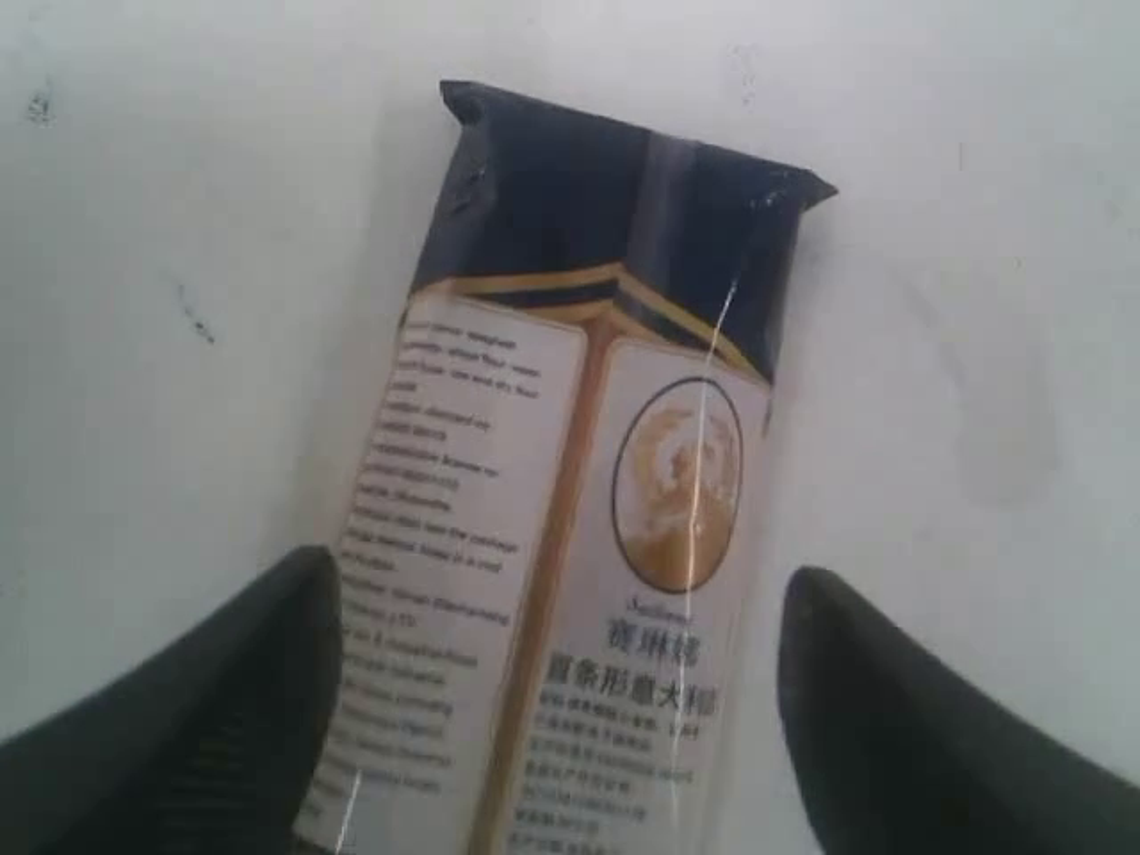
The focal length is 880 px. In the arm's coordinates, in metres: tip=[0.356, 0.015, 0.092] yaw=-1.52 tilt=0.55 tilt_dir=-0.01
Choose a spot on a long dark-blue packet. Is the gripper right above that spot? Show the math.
Long dark-blue packet: at (570, 483)
Spot straight below the gripper: (546, 600)
Offset right in the picture ≈ 0.005 m
Offset up in the picture ≈ 0.025 m
Picture right, in the arm's axes = (cos(yaw), sin(yaw)) = (cos(-1.52), sin(-1.52)) = (0.051, -0.999)
Picture up, in the arm's axes = (-sin(yaw), cos(yaw)) = (0.999, 0.051)
Move = offset right * picture right + offset up * picture up = 0.005 * (0.051, -0.999) + 0.025 * (0.999, 0.051) = (0.025, -0.004) m
Goal = tip + move = (0.356, 0.015) + (0.025, -0.004) = (0.381, 0.011) m
Distance to move = sqrt(0.025^2 + (-0.004)^2) = 0.025 m
Lined up (within 0.02 m)? 0.025 >= 0.02, so no
